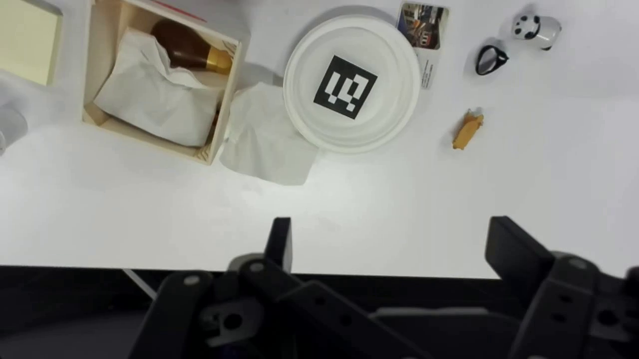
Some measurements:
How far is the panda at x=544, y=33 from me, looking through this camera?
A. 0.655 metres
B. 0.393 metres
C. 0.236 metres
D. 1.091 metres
B

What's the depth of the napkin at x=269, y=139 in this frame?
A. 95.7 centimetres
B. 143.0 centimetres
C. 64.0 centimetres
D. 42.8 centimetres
D

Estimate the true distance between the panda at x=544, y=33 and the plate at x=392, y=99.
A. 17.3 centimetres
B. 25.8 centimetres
A

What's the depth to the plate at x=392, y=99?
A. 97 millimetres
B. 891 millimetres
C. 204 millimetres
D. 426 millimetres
D

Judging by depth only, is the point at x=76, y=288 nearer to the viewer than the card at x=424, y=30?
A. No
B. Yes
A

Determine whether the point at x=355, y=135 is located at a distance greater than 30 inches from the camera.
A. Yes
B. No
B

